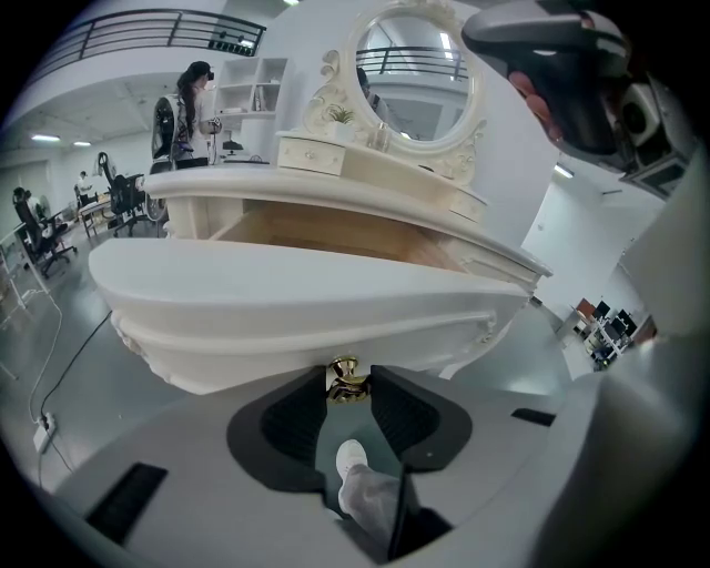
Q: Taking the surface at [291, 379] as the closer one, how much farther is the surface at [359, 139]? Use centimetres.
A: About 34.7 centimeters.
Q: Does the gap between the lens and the surface at [440, 255] exceed 20 centimeters? Reply YES or NO.
A: YES
Q: Looking at this photo, what's the depth of the surface at [480, 219]? Use centimetres.
A: About 51.7 centimeters.
Q: What margin of depth does the surface at [403, 176] have over the surface at [483, 261]? Use centimetres.
A: The surface at [403, 176] is 16.3 centimeters farther back.
Q: I want to know how far the surface at [233, 219] is from the camera. Use centimetres.
A: Roughly 20.9 centimeters.
Q: Can you measure the surface at [359, 139] to the surface at [483, 261]? Use centimetres.
A: About 49.1 centimeters.
